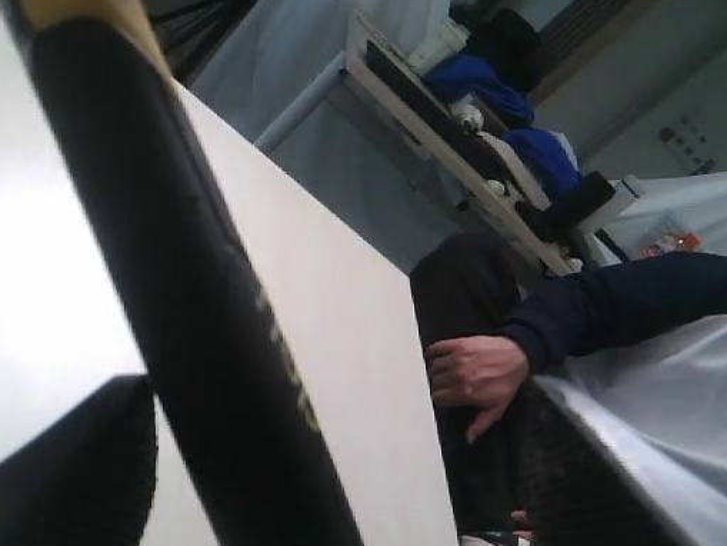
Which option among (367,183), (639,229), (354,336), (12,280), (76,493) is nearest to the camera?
(76,493)

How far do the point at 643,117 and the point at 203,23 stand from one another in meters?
3.326

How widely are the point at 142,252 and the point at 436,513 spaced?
398 mm

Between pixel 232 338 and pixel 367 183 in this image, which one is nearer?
pixel 232 338

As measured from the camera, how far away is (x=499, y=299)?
1.023 m

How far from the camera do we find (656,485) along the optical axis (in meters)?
0.086

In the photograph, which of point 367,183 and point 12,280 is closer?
point 12,280

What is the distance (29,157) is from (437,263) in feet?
2.414

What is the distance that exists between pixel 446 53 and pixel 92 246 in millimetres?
1562

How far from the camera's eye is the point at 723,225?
7.182 feet

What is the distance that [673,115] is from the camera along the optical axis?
14.622ft

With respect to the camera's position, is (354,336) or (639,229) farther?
(639,229)

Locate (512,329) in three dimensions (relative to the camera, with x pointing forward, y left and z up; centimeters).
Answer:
(94.0, -19.5, -7.4)

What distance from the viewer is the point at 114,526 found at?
100mm

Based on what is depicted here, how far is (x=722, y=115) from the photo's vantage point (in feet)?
14.574

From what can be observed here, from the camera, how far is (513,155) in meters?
1.591

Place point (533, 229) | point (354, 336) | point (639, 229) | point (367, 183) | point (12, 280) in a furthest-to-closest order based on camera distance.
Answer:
point (639, 229)
point (367, 183)
point (533, 229)
point (354, 336)
point (12, 280)

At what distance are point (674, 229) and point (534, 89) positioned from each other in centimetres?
155.1

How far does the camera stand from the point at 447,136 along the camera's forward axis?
145.7cm

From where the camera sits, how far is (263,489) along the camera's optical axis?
10.3 cm

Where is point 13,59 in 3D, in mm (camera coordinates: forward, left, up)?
(416, 212, 129)

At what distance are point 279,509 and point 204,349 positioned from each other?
0.084 ft

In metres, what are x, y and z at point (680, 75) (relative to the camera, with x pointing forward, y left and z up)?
(4.349, -1.933, 1.211)
